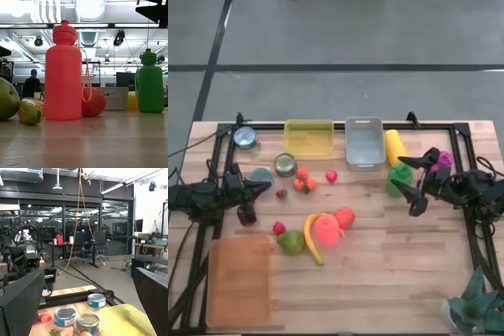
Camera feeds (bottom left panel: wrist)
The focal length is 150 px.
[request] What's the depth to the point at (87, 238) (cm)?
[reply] About 512.9 cm.
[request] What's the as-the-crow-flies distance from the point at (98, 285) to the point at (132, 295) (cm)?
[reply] About 79.9 cm.
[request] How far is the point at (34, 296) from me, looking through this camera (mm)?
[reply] About 88 mm.
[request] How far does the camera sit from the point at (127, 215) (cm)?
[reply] About 583.7 cm.
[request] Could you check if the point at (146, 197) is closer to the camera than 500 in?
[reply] Yes.
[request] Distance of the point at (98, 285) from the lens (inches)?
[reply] About 132.6 in.
